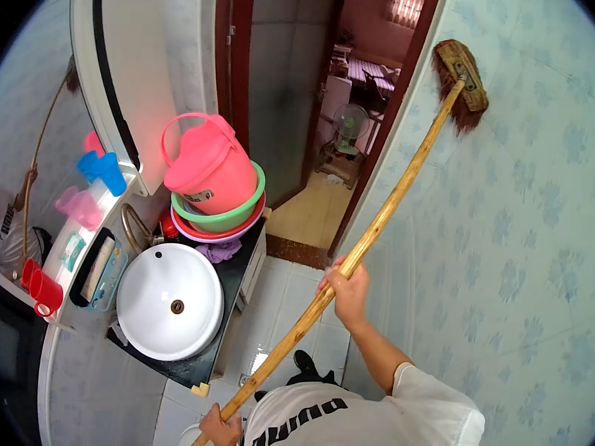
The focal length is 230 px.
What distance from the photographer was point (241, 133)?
44.51 inches

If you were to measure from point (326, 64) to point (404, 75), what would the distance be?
69.2cm

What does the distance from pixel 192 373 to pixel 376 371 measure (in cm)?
61.3

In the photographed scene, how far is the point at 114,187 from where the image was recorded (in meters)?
0.538

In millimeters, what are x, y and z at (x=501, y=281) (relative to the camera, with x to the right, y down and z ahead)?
(478, 134, 364)

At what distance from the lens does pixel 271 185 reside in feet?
5.197

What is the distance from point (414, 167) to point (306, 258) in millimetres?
1538

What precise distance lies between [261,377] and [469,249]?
2.107ft

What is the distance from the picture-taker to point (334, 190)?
80.81 inches

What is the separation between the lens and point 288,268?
1.763 m

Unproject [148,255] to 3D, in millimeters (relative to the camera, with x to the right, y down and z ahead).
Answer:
(-622, 126, 795)

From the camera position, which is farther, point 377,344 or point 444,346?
point 444,346

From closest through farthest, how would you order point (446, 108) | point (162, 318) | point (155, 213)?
point (446, 108), point (162, 318), point (155, 213)

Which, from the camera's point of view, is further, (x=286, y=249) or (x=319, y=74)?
(x=286, y=249)

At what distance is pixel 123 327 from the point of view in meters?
0.599

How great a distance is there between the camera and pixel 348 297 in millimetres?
358

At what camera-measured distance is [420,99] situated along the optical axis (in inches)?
24.34

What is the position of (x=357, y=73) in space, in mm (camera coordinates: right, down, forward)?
(1023, -2690, 3349)

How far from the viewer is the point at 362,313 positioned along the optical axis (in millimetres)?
372

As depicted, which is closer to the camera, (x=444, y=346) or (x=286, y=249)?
(x=444, y=346)

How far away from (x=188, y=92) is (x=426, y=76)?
2.961 ft

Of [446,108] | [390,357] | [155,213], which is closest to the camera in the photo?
[390,357]

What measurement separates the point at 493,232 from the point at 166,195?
115.2 cm
